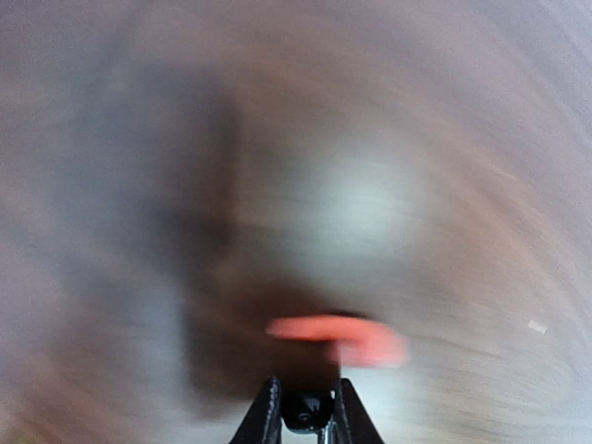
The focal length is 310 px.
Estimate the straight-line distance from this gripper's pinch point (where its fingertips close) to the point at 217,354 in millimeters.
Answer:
32

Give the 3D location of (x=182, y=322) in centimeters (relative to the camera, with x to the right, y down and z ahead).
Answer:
(-3.6, 2.7, 8.6)

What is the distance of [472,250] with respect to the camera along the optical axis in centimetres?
9.3

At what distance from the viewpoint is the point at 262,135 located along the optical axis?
0.079 metres

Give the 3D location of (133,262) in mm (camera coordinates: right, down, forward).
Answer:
(-49, 9, 81)

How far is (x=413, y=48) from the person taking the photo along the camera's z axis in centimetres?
7.9

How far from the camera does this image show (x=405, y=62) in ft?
0.263

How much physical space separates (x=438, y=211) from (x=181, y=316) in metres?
0.084

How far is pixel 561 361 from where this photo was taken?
113mm

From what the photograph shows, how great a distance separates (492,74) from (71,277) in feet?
0.505

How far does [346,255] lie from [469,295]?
0.159 ft

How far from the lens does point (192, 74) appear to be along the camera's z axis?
2.92 inches

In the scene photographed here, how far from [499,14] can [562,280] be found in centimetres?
11.2

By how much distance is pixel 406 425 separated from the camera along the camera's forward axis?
0.340ft

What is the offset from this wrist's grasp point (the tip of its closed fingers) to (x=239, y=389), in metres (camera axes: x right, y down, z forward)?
(-0.022, -0.001, -0.002)

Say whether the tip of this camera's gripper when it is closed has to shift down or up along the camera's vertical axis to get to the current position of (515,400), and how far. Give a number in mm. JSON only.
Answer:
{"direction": "down", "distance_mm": 29}

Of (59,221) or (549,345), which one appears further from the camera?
(549,345)

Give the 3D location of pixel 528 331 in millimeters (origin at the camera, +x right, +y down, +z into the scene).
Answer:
(96, 42, 104)

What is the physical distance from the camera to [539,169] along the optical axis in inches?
3.61

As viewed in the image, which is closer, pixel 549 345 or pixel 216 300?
pixel 216 300

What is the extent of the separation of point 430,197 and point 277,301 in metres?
0.055

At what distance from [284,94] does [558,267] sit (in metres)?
0.126

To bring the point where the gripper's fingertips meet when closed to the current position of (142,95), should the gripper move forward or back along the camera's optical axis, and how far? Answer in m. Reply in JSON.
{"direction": "back", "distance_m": 0.020}

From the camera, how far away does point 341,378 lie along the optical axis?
0.295ft
